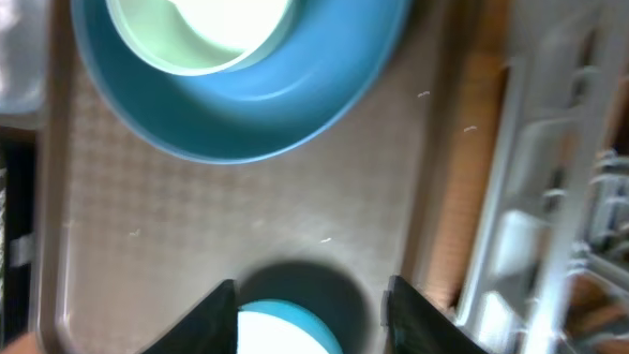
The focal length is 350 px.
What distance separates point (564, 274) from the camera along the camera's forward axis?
0.397 feet

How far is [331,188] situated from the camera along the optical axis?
23.6cm

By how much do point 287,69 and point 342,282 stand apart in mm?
149

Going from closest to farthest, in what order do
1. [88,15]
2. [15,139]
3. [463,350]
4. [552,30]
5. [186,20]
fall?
1. [463,350]
2. [552,30]
3. [88,15]
4. [186,20]
5. [15,139]

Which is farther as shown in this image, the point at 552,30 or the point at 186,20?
the point at 186,20

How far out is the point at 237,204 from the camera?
0.252m

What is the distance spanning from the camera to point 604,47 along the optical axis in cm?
11.5

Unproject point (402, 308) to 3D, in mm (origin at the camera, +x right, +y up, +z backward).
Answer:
(21, -31, -83)

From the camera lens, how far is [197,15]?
24.3cm

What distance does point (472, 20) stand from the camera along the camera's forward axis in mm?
210

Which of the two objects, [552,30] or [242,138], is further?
[242,138]

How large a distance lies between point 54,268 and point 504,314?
334 millimetres

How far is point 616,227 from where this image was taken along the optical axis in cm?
19.0

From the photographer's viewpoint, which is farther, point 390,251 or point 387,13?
point 390,251

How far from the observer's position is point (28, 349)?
283 millimetres

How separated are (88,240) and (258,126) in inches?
7.19

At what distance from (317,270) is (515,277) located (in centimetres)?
12.4

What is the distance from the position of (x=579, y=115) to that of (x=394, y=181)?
116 mm

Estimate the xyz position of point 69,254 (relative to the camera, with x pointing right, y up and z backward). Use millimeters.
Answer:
(-210, -66, -289)

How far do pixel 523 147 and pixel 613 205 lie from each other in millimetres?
78

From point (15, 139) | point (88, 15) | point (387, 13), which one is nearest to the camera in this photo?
point (387, 13)

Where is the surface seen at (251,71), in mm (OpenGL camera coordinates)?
(-43, 72, -238)

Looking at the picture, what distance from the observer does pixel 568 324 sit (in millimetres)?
210
